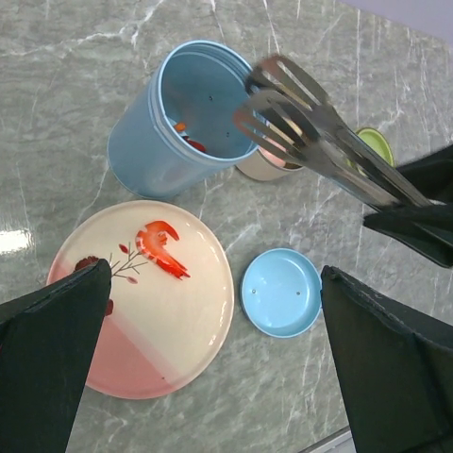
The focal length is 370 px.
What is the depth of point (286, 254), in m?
0.49
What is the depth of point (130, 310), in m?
0.39
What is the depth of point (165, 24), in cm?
46.7
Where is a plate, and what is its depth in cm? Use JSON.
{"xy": [164, 330], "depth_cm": 40.8}
